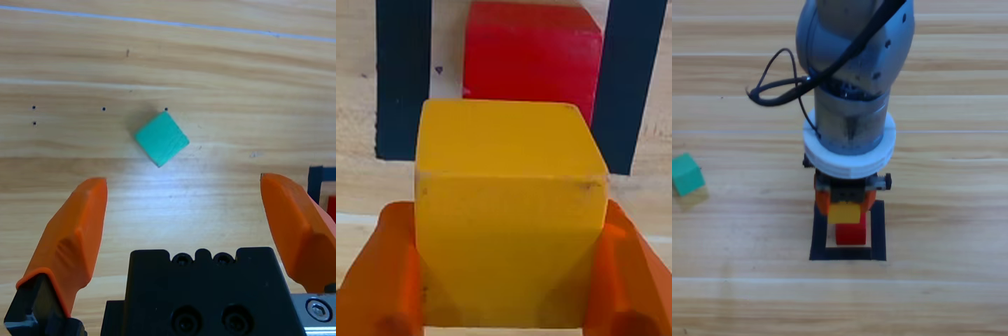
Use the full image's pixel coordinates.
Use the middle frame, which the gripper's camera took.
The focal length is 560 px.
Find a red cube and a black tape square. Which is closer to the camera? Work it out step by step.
Red cube: pixel (533, 60), depth ≈ 16.7 cm
Black tape square: pixel (403, 20), depth ≈ 19.9 cm
Compare the depths: 16.7 < 19.9
Answer: red cube
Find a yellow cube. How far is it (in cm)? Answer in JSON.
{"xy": [509, 207], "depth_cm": 11.8}
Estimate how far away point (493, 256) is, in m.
0.124
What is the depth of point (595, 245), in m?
0.123
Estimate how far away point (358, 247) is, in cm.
24.5
